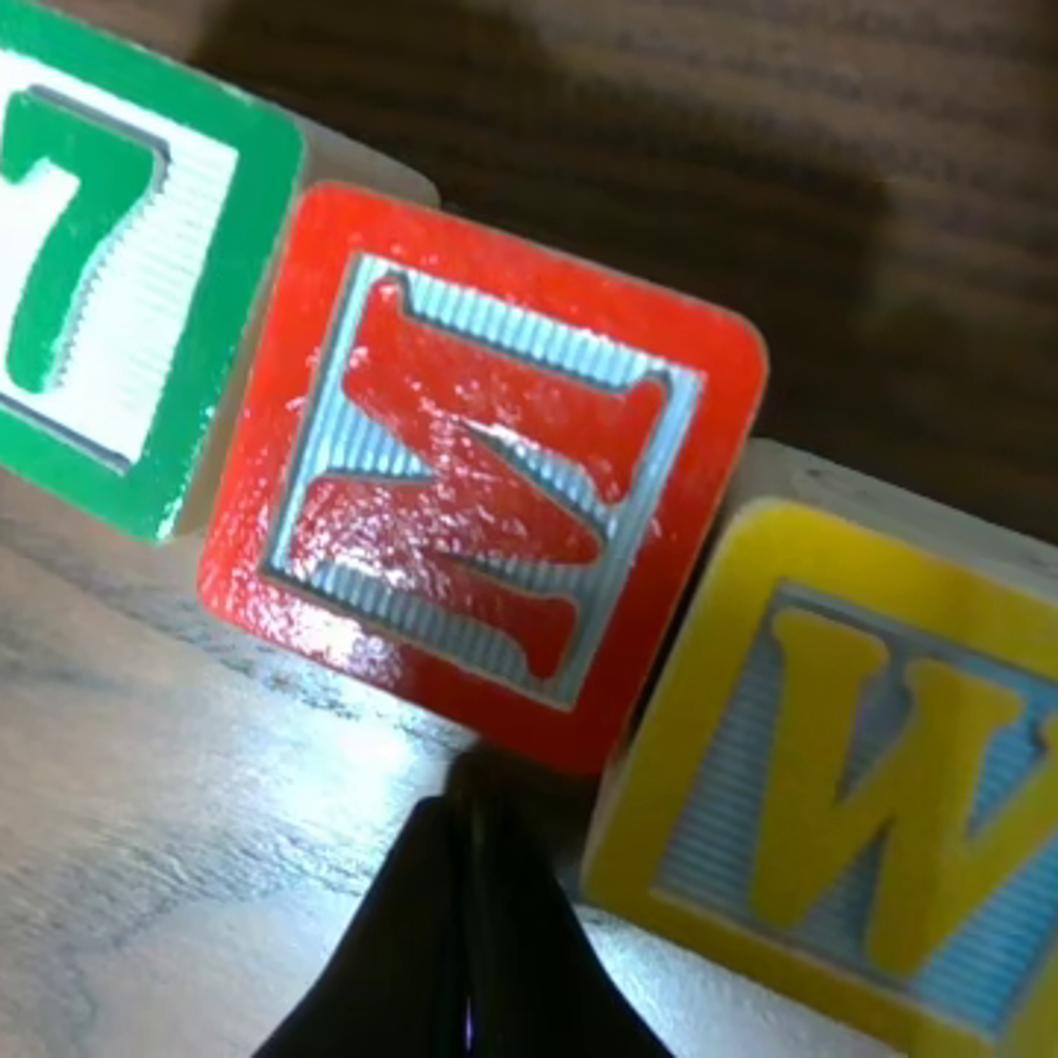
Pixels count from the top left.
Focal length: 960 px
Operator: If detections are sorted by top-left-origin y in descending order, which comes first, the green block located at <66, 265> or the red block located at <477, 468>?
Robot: The red block.
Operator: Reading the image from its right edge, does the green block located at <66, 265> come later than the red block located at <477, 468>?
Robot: Yes.
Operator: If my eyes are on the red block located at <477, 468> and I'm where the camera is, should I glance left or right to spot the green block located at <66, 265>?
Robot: Left.
